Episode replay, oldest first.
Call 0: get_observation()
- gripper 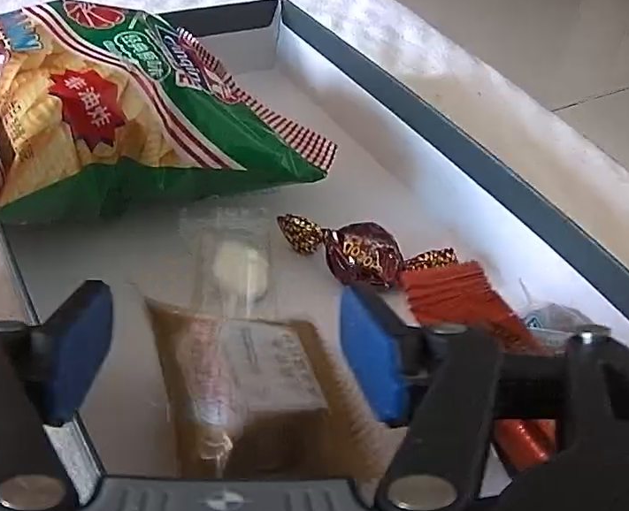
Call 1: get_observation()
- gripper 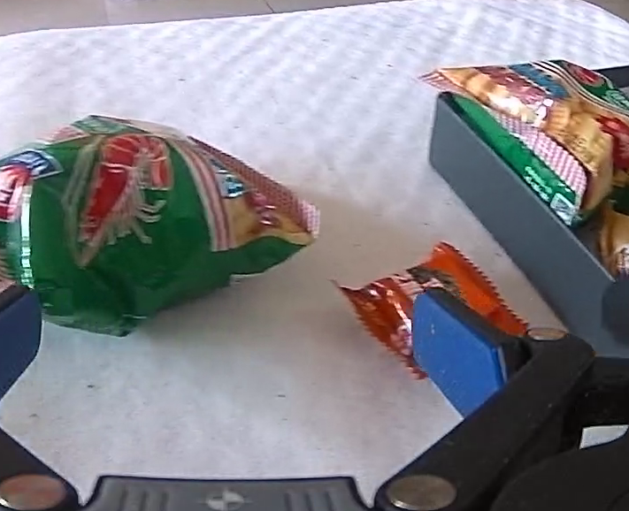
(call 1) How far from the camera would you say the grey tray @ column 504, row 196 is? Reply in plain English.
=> The grey tray @ column 504, row 196 sits 0.298 m from the camera.
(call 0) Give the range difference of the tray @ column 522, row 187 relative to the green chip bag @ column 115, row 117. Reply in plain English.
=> With the green chip bag @ column 115, row 117 set to zero depth, the tray @ column 522, row 187 sits at 0.043 m.
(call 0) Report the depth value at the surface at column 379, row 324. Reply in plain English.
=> The range from the camera to the surface at column 379, row 324 is 0.128 m.
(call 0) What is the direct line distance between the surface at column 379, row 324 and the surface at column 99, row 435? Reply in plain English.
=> The segment joining the surface at column 379, row 324 and the surface at column 99, row 435 has a length of 0.098 m.
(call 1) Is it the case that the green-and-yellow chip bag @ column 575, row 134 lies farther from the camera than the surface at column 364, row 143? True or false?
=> false
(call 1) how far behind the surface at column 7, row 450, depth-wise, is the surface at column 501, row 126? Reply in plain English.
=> The surface at column 501, row 126 sits deeper in the scene than the surface at column 7, row 450, by 0.223 m.
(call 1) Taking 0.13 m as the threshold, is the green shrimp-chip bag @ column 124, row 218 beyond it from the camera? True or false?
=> true
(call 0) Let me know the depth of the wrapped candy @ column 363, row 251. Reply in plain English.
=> The z-distance from the camera to the wrapped candy @ column 363, row 251 is 0.230 m.
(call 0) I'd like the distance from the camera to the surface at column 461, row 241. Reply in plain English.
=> The camera's distance to the surface at column 461, row 241 comes out to 0.269 m.
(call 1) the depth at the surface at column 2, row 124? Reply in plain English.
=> By my estimate, the surface at column 2, row 124 is 0.355 m from the camera.
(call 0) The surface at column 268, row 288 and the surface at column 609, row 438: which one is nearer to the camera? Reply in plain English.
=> Checking the surface at column 268, row 288 against the surface at column 609, row 438, the one with less depth is the surface at column 609, row 438.
